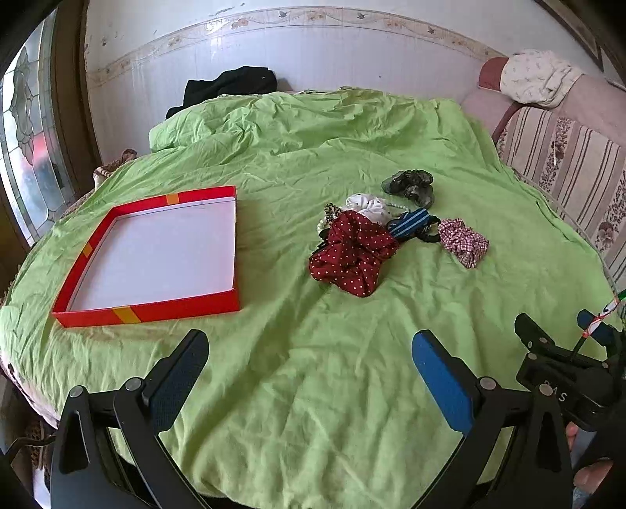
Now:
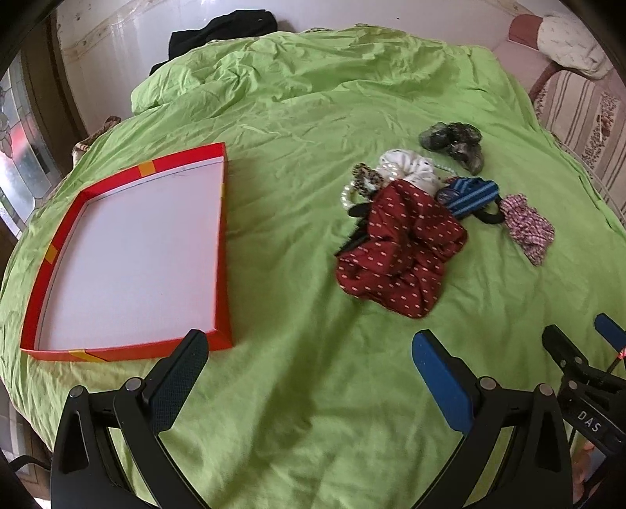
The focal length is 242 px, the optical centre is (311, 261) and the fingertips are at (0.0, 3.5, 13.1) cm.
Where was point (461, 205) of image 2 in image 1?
[402, 228]
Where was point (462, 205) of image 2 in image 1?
[403, 228]
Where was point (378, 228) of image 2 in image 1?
[332, 236]
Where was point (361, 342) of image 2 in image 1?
[323, 307]
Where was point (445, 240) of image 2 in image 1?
[379, 245]
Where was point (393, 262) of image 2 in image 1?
[342, 256]
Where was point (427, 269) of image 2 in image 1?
[366, 263]
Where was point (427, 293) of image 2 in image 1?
[368, 279]
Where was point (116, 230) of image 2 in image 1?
[148, 240]
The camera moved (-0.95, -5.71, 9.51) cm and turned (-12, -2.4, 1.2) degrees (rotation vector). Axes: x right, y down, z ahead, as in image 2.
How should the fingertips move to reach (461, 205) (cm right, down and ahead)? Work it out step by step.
Same point in image 1: (402, 228)
Lens distortion: too large to triangulate
Estimated depth ≈ 19.4 cm
Right of the camera ≈ 14.3 cm
Down from the camera ≈ -5.4 cm
From the fingertips = (right, down, depth) − fingertips = (14.3, -5.4, 19.4) − (0.0, 3.5, 13.1) = (14.3, -8.9, 6.3) cm
If I closed now, would that point be between the fingertips? no
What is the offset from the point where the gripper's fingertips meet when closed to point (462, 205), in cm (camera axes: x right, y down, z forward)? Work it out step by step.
Same point in image 1: (403, 228)
Lens distortion: too large to triangulate
Estimated depth ≈ 19.3 cm
Right of the camera ≈ 14.4 cm
Down from the camera ≈ -5.4 cm
From the fingertips = (right, down, depth) − fingertips = (14.4, -5.4, 19.3) − (0.0, 3.5, 13.1) = (14.4, -8.9, 6.2) cm
If I closed now, would that point be between the fingertips? no
